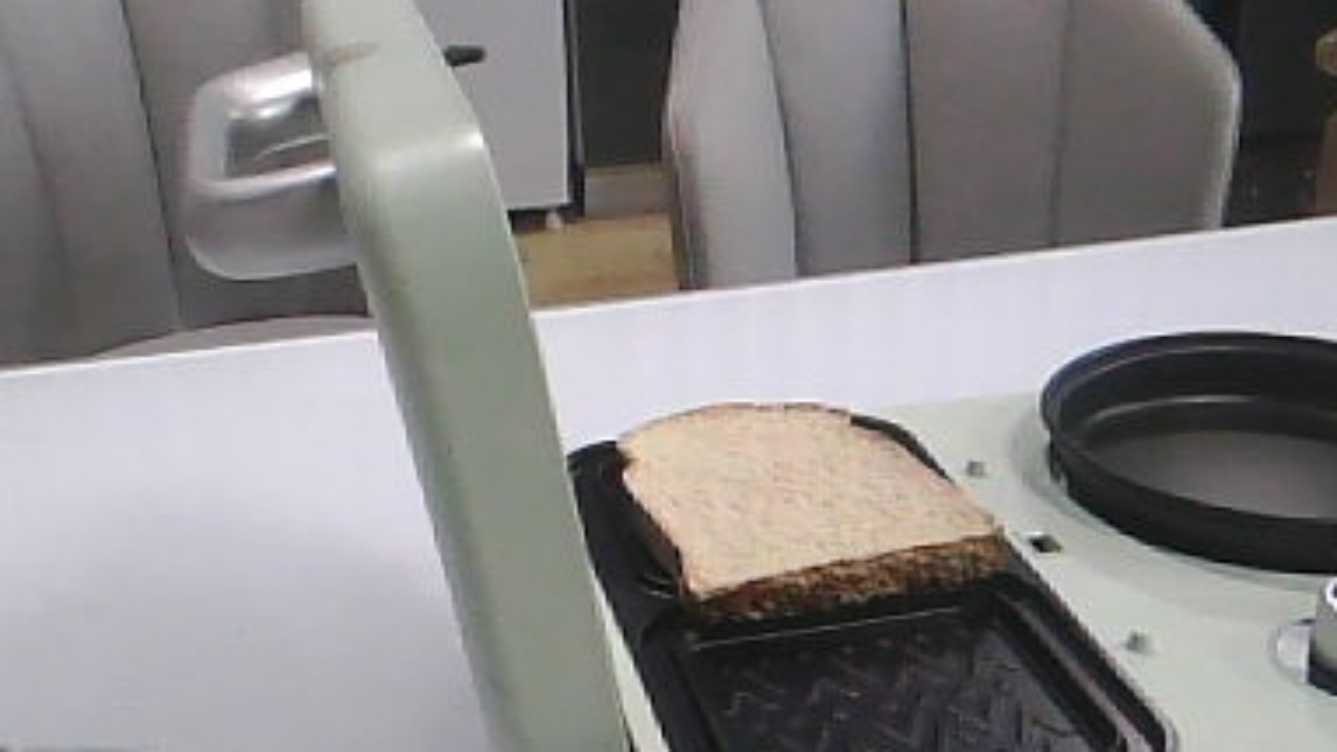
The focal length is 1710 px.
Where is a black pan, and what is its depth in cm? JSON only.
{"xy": [1258, 449], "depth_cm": 64.3}
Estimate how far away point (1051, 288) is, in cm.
96.9
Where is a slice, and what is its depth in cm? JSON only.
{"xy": [785, 508], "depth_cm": 56.6}
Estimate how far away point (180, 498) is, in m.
0.748
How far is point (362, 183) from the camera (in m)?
0.334
